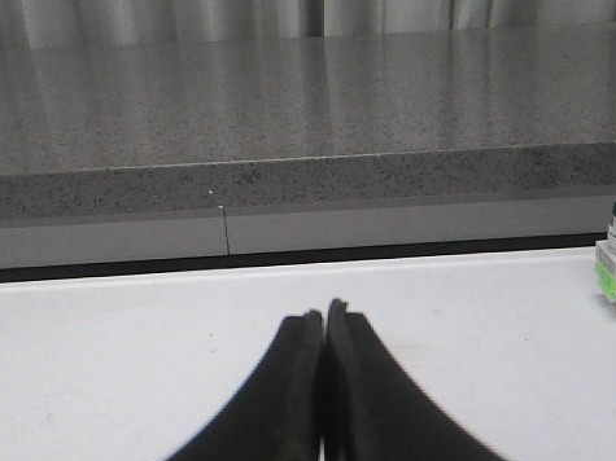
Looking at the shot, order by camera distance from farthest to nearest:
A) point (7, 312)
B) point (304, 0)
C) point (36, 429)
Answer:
point (304, 0) > point (7, 312) > point (36, 429)

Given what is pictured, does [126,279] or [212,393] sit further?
[126,279]

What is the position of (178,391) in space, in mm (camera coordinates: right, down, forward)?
(-81, 101, 406)

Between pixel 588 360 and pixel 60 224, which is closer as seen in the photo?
pixel 588 360

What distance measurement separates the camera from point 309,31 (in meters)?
1.073

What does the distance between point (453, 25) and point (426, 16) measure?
56 mm

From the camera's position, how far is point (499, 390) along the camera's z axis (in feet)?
1.276

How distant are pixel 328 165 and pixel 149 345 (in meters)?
0.190

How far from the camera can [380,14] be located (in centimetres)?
106.9

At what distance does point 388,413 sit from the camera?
8.3 centimetres

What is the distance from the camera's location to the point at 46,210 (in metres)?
0.517

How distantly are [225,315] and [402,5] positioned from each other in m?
0.747

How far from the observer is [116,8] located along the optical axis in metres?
1.052

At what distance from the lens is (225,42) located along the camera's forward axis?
1.055 metres

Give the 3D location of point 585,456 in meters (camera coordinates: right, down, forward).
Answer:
(0.146, 0.119, 0.339)

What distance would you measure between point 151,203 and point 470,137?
10.49 inches

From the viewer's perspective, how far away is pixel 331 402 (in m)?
0.110

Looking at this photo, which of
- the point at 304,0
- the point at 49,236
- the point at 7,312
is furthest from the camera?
the point at 304,0

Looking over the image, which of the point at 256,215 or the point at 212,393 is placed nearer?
the point at 212,393

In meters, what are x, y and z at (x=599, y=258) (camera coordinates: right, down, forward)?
(0.207, 0.020, 0.450)

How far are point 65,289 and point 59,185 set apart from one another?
3.43 inches

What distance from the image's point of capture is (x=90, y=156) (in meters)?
0.534

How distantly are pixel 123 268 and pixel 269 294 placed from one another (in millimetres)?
139
